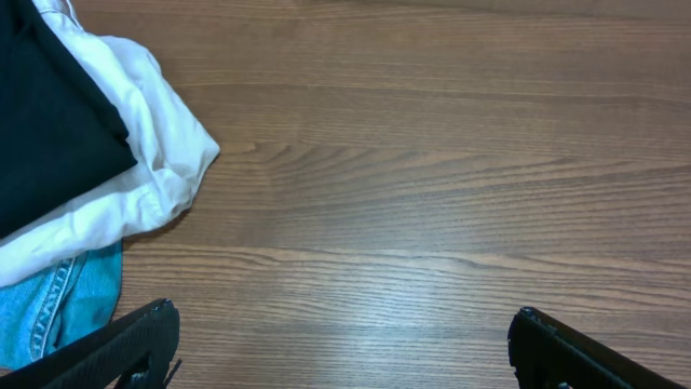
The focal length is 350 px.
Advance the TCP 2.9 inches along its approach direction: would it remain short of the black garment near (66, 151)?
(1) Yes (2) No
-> (1)
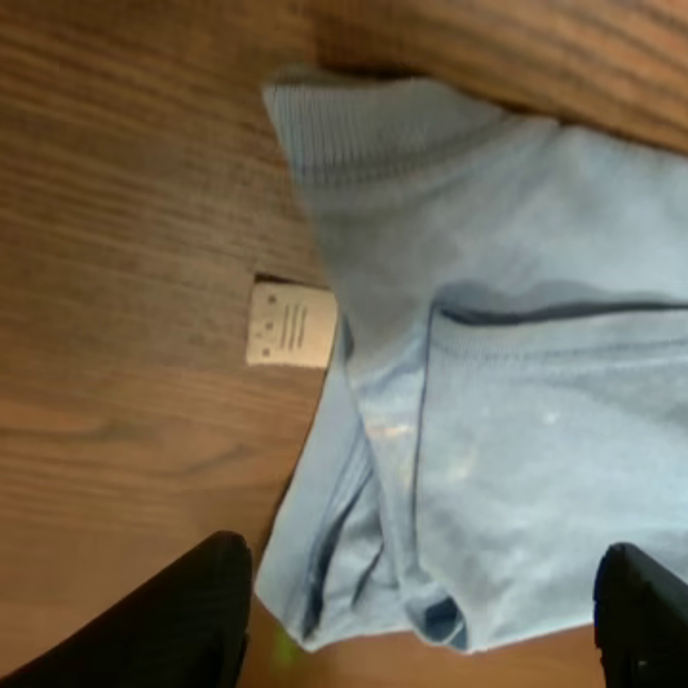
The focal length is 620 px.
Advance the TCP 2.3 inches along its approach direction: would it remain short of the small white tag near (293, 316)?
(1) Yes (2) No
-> (1)
